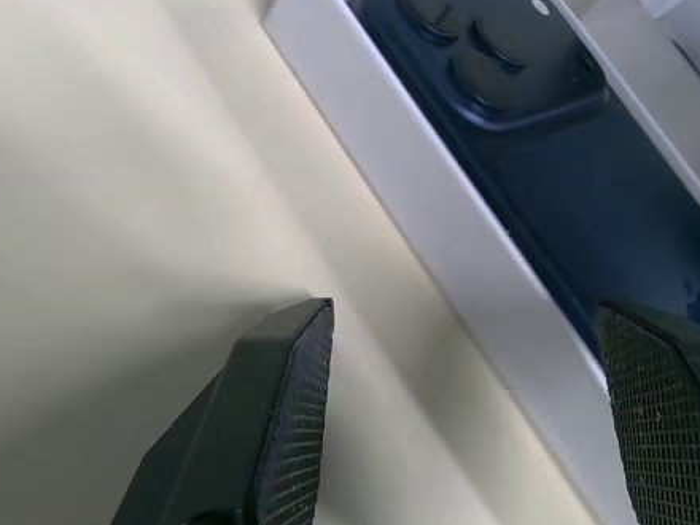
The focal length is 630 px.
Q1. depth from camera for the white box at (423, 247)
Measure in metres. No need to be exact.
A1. 0.13 m or so.

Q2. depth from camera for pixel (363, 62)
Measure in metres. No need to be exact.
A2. 0.12 m or so.

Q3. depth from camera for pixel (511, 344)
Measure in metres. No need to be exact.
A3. 0.12 m or so.

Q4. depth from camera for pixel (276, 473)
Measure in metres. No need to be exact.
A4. 0.07 m or so.

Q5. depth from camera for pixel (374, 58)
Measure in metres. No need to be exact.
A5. 0.12 m or so.

